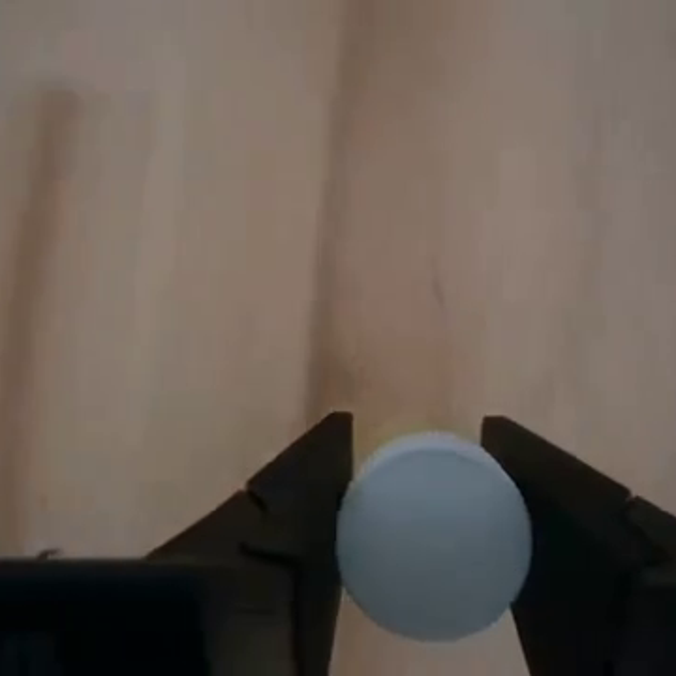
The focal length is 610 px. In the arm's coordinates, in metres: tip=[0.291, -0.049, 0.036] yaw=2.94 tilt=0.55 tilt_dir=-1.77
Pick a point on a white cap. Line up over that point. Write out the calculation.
White cap: pixel (352, 517)
Spot straight below the gripper: (426, 448)
Offset right in the image ≈ -0.012 m
Offset up in the image ≈ -0.011 m
Image right, in the arm's axes = (cos(yaw), sin(yaw)) = (cos(2.94), sin(2.94)) = (-0.980, 0.200)
Image up, in the arm's axes = (-sin(yaw), cos(yaw)) = (-0.200, -0.980)
Move = offset right × image right + offset up × image up = -0.012 × (-0.980, 0.200) + (-0.011) × (-0.200, -0.980) = (0.014, 0.008) m
New position = tip + move = (0.291, -0.049) + (0.014, 0.008) = (0.305, -0.041) m
Length of the move = √(0.014² + 0.008²) = 0.016 m
Lined up already (within 0.02 m)? 0.016 < 0.02, so yes
